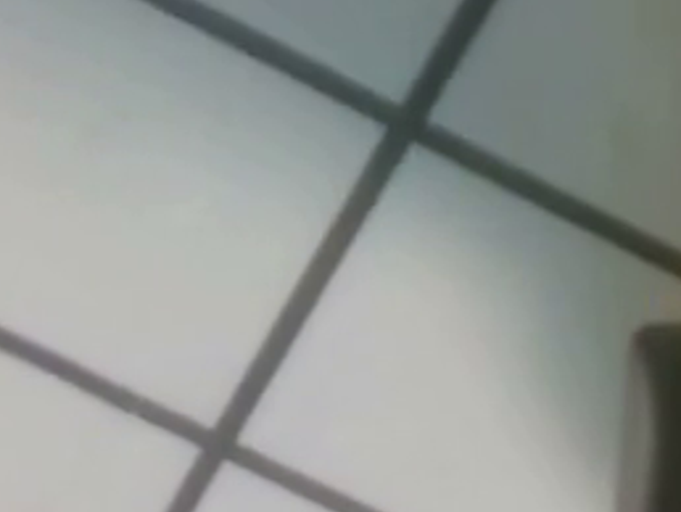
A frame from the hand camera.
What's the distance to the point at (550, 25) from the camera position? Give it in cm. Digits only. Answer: 15.4
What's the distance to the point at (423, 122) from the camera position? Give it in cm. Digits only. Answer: 16.0
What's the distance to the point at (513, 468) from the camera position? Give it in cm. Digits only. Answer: 17.6
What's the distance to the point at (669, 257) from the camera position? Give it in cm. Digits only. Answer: 16.3
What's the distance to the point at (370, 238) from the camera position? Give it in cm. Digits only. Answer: 16.6
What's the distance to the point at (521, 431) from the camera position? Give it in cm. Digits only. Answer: 17.4
